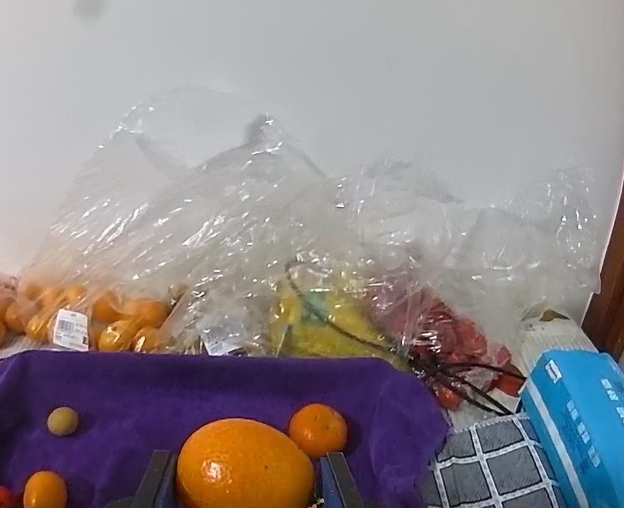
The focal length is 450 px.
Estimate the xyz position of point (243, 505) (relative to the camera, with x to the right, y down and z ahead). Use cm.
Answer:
(-1.5, 6.0, 9.5)

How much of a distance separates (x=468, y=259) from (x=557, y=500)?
245 millimetres

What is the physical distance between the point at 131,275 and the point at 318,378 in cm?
20.9

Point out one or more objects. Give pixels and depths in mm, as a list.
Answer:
- plastic bags [203, 219]: 413 mm
- blue tissue pack [603, 444]: 244 mm

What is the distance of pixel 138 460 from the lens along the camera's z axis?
0.29m

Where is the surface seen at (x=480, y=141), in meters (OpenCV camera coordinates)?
(0.181, -0.126, 0.451)

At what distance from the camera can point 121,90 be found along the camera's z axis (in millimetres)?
402

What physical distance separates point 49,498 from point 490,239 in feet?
1.51

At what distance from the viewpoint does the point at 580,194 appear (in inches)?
15.74

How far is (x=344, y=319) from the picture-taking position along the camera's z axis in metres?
0.39

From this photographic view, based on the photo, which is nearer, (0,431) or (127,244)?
(0,431)

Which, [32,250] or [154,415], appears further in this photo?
[32,250]

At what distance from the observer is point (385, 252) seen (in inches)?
13.91

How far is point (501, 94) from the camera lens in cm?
42.9

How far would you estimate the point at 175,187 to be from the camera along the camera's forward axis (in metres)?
0.41

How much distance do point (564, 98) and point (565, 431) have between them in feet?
1.16

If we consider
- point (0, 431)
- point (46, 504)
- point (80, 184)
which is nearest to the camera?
point (46, 504)

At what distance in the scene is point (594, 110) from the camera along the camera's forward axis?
17.14 inches
